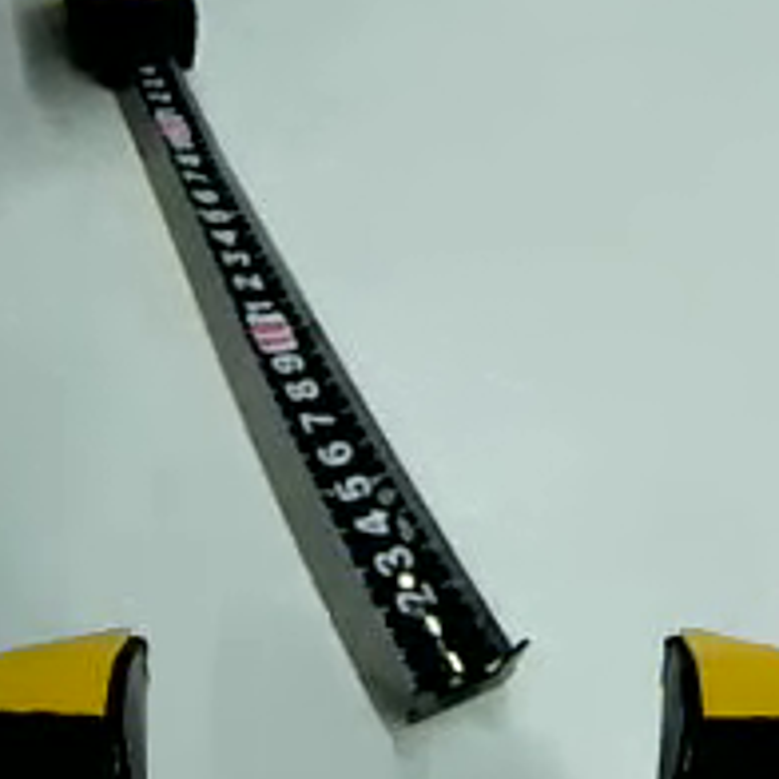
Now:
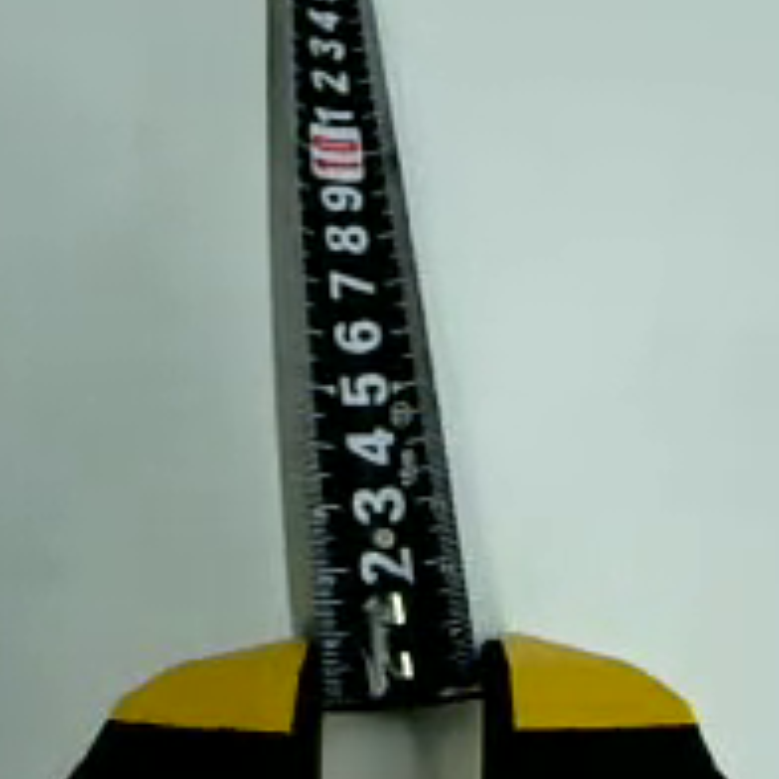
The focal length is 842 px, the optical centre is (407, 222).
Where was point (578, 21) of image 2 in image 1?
[411, 190]
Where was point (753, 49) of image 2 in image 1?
[549, 176]
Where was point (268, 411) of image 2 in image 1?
[279, 525]
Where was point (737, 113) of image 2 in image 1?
[550, 225]
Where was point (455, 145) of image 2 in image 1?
[349, 303]
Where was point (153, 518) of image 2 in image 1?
[216, 627]
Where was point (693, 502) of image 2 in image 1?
[610, 499]
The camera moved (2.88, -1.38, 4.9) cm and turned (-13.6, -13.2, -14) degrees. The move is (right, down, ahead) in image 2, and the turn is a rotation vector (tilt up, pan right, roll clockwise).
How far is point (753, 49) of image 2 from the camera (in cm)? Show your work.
Match in image 1: (549, 176)
Lens distortion: too large to triangulate
Estimated depth ~ 19.9 cm
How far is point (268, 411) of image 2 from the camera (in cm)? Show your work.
Match in image 1: (279, 525)
Lens distortion: too large to triangulate
Estimated depth ~ 15.0 cm
